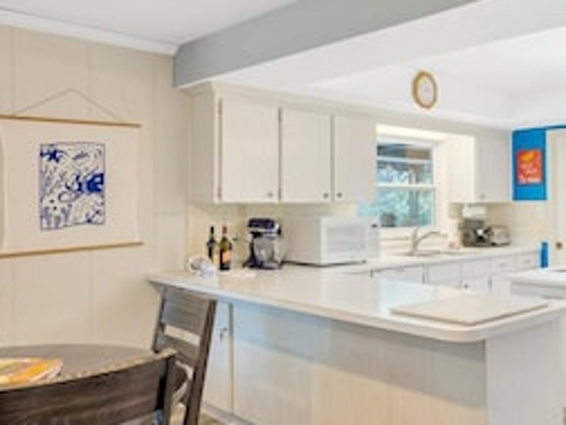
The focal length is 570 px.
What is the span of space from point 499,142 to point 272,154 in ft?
9.91

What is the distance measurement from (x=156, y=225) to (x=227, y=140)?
29.1 inches

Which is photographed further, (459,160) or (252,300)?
(459,160)

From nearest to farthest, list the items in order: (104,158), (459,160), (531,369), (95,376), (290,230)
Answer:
(95,376), (531,369), (104,158), (290,230), (459,160)

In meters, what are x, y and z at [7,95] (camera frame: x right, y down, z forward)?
(-1.49, -0.65, 3.36)

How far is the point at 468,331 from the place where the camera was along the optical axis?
2005 mm

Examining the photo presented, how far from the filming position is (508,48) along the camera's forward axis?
3.99 m

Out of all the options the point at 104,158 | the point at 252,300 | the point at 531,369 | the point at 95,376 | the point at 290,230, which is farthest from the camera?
the point at 290,230

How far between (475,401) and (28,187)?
265 cm

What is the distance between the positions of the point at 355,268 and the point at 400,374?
5.92ft

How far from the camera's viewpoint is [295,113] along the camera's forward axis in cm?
416

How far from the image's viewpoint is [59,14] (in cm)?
334

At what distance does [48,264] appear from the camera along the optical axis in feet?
11.5

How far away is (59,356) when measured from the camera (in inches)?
90.9

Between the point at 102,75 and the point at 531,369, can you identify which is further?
the point at 102,75

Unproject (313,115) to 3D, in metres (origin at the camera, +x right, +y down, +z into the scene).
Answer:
(0.26, -0.73, 4.26)

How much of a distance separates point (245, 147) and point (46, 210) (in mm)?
1264

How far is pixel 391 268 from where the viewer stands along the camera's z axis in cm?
438

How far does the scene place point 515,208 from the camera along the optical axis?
6.03 meters

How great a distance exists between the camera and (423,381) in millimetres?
2328

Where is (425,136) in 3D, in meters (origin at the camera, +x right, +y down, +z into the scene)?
(1.46, -0.77, 5.55)

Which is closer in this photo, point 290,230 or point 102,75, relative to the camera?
point 102,75

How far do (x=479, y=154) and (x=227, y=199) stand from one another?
2997 millimetres
